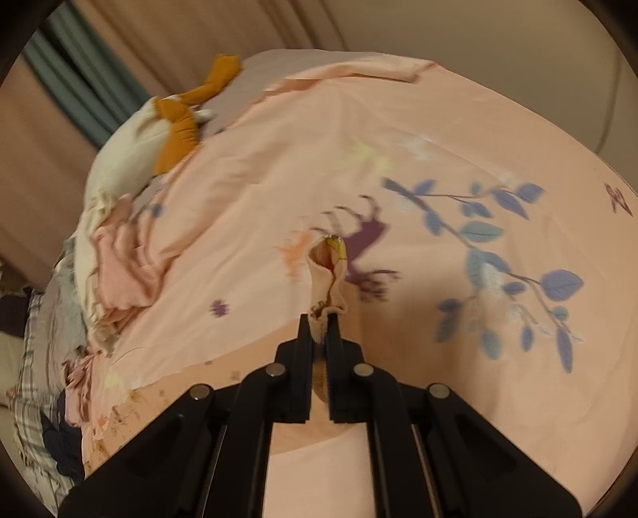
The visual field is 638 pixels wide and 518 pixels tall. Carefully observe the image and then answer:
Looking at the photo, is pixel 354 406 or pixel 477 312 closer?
pixel 354 406

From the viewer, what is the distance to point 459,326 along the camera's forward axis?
17.3cm

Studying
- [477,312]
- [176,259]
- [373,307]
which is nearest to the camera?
[477,312]

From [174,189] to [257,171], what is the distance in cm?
17.5

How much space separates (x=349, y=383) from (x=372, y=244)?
185 mm

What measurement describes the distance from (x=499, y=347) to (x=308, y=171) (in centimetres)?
30.9

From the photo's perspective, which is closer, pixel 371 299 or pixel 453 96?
pixel 371 299

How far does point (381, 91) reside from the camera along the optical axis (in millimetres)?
336

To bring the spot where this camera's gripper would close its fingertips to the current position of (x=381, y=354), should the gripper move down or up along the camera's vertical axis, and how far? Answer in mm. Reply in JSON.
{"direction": "down", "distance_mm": 43}

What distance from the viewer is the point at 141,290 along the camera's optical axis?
0.319m

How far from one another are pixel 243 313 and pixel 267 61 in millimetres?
884

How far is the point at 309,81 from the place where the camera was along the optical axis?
1.197 feet

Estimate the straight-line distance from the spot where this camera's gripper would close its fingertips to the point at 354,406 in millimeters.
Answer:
67

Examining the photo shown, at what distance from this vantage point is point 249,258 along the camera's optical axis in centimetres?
30.9

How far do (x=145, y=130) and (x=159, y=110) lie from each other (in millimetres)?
64

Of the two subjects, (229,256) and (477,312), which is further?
(229,256)

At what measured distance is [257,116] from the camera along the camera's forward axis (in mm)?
385

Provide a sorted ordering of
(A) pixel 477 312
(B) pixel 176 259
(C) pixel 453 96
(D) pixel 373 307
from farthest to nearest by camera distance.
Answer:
(B) pixel 176 259 > (C) pixel 453 96 > (D) pixel 373 307 > (A) pixel 477 312

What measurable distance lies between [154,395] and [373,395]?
1.248ft

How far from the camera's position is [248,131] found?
0.373 m

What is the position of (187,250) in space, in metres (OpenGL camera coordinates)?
(-0.230, 0.018, -0.376)

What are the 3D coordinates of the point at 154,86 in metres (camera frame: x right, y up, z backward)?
(-0.708, 0.742, -0.650)

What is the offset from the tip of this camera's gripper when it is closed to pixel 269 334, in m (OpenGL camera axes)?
(-0.055, -0.040, -0.114)

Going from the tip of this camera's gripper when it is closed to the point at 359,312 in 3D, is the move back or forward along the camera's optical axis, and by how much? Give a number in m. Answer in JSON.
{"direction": "forward", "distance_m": 0.087}

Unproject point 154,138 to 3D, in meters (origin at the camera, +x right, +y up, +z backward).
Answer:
(-0.436, 0.321, -0.471)

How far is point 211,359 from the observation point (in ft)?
0.851

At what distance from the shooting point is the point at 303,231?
0.285m
